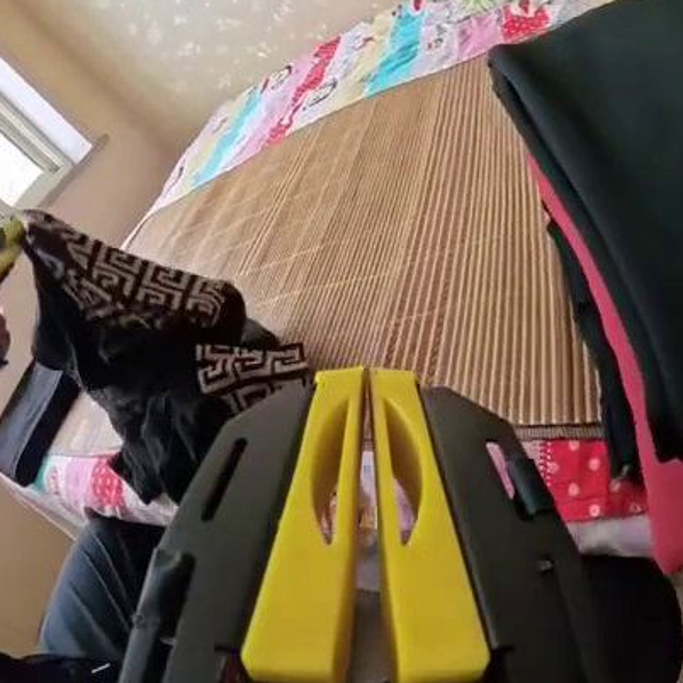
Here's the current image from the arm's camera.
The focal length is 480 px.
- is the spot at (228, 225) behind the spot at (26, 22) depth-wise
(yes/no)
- no
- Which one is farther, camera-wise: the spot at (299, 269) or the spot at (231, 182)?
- the spot at (231, 182)
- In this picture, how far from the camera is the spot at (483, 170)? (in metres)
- roughly 0.60 m
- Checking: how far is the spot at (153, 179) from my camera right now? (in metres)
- roughly 2.20 m
